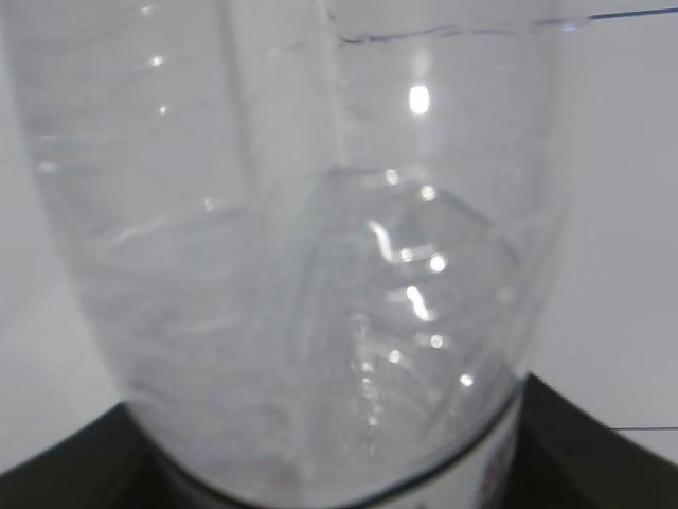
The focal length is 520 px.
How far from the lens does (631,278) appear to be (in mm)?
328

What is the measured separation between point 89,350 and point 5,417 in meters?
0.094

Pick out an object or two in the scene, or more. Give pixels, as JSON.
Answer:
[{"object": "bottle", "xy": [319, 266]}]

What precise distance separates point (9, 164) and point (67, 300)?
0.102 m

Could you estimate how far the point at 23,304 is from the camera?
325 mm

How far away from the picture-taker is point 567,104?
356mm

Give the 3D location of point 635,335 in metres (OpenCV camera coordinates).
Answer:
(0.183, 0.063, 0.328)

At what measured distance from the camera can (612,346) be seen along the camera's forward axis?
32.9 cm

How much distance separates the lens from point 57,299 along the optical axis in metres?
0.360

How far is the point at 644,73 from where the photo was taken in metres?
0.326

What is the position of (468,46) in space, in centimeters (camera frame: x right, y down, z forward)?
(8.6, -12.8, 35.3)

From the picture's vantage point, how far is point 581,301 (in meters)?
0.331

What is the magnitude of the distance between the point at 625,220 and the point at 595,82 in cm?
9.0

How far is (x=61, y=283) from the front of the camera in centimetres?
36.5

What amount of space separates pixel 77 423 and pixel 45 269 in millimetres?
112
